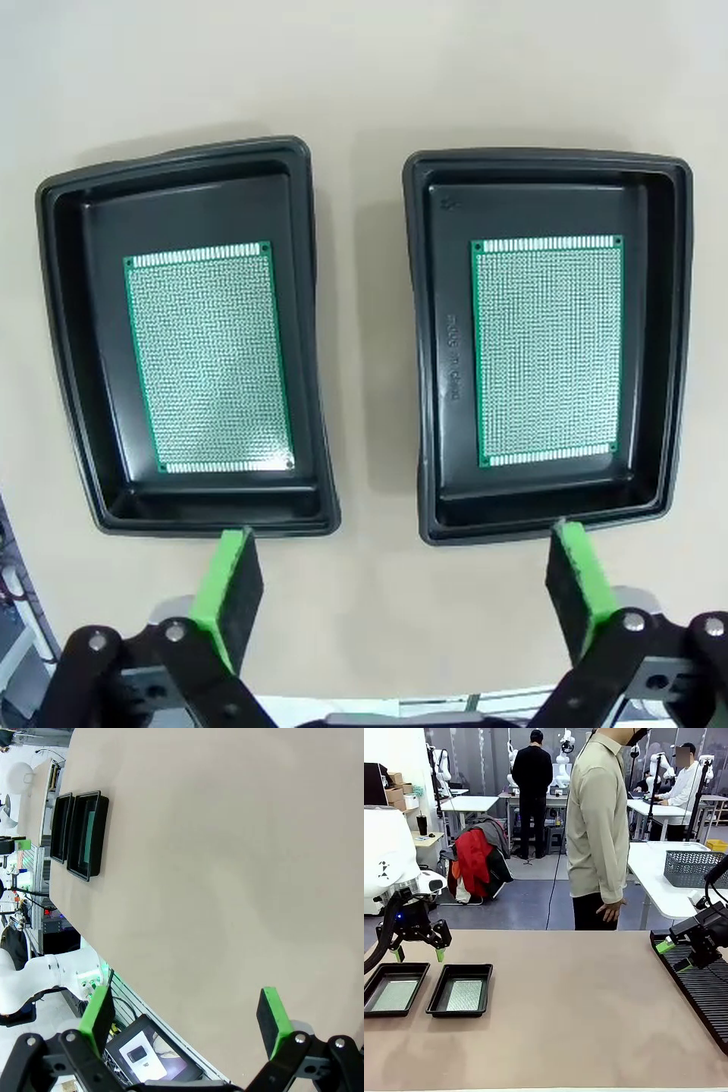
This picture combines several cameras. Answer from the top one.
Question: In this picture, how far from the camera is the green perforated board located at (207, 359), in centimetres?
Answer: 27.4 cm.

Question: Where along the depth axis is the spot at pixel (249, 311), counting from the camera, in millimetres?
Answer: 265 mm.

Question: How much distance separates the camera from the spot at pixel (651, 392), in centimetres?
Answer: 25.7 cm.

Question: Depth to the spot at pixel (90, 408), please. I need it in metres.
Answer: 0.262 m.

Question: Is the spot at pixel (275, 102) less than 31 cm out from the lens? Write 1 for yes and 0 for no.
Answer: 1

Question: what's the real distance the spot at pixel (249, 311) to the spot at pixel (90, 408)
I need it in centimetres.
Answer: 10.0 cm.

